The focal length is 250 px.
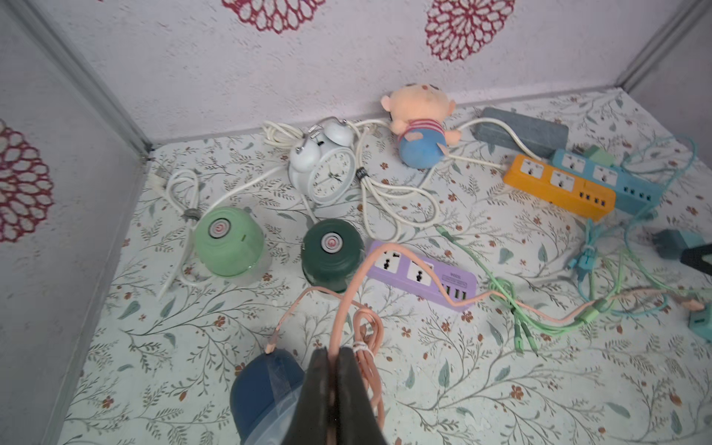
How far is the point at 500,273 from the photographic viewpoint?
1.275ft

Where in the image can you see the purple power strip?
(420, 275)

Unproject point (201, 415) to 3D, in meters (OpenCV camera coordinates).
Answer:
(-0.176, 0.236, 0.321)

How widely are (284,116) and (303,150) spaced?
0.259m

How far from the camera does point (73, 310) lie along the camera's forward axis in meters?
0.409

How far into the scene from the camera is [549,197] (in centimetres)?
43.6

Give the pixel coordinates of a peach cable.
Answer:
(349, 293)

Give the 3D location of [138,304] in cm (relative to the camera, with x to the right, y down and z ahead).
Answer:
(-31.7, 12.5, 39.6)

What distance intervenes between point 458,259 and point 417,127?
229 mm

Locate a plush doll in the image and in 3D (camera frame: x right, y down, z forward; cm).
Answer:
(420, 130), at (14.7, -15.0, 44.4)

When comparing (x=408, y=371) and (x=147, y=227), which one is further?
(x=147, y=227)

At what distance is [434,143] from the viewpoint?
1.404 feet

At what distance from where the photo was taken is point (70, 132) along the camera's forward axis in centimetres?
43.2

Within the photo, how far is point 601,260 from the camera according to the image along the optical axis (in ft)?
1.281

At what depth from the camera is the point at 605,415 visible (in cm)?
30.0

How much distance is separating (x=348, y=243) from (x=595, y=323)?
0.368m

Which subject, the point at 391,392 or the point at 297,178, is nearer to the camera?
the point at 391,392

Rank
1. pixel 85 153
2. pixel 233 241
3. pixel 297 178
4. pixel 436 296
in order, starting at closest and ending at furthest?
pixel 233 241
pixel 436 296
pixel 297 178
pixel 85 153

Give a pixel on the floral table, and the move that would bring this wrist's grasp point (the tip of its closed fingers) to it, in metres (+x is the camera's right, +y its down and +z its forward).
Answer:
(500, 385), offset (0.209, 0.149, 0.225)

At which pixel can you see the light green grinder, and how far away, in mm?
(227, 242), 313 mm

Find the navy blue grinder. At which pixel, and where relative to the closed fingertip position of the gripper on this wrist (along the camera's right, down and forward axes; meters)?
(266, 389), offset (-0.073, 0.110, 0.156)

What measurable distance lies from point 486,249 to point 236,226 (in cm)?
38.7

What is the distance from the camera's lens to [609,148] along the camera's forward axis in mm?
497
